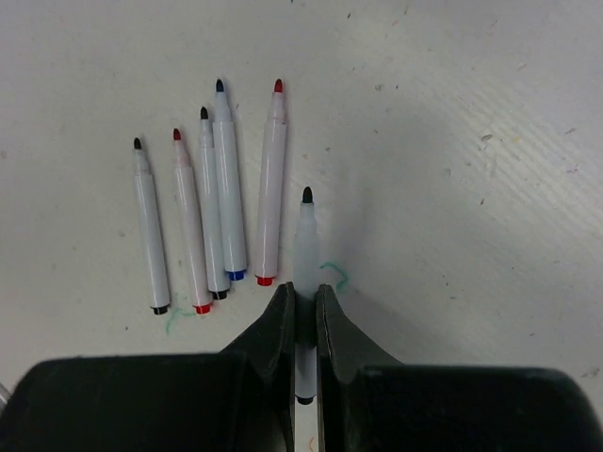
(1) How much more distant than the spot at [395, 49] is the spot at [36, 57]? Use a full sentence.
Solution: The additional distance from the camera to the spot at [36, 57], beyond the spot at [395, 49], is 4.6 cm.
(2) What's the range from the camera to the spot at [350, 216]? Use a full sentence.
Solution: In camera coordinates, the spot at [350, 216] has a depth of 15.7 cm.
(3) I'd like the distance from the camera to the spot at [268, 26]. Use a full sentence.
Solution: Along the camera's viewing axis, the spot at [268, 26] is 14.9 cm out.
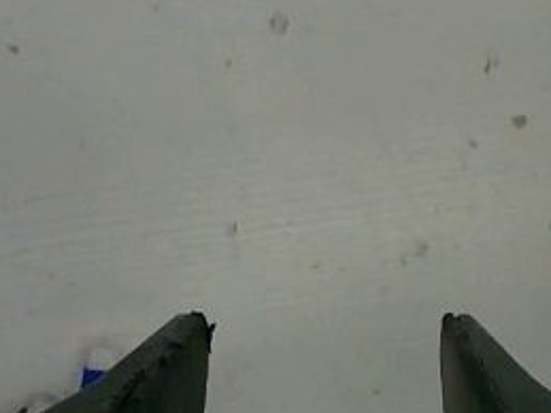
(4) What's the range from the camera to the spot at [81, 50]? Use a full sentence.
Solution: In camera coordinates, the spot at [81, 50] has a depth of 31.4 cm.
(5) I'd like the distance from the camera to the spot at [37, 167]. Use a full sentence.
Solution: Along the camera's viewing axis, the spot at [37, 167] is 30.7 cm out.
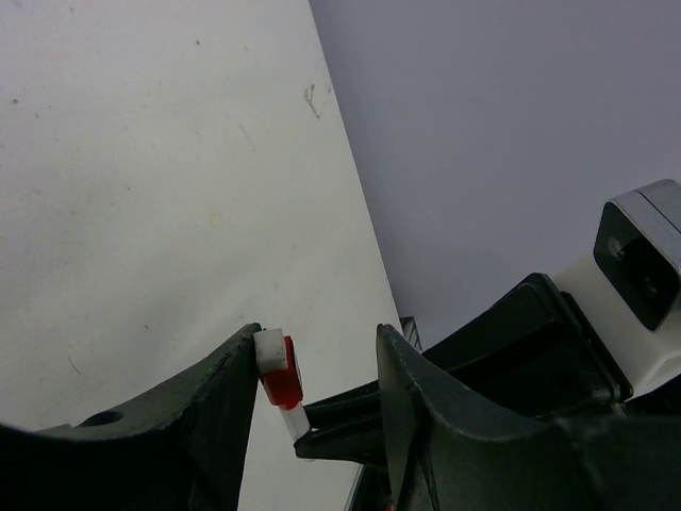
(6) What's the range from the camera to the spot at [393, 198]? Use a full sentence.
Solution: In camera coordinates, the spot at [393, 198] has a depth of 71.6 cm.
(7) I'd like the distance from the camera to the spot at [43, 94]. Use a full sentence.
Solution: Along the camera's viewing axis, the spot at [43, 94] is 23.2 cm out.
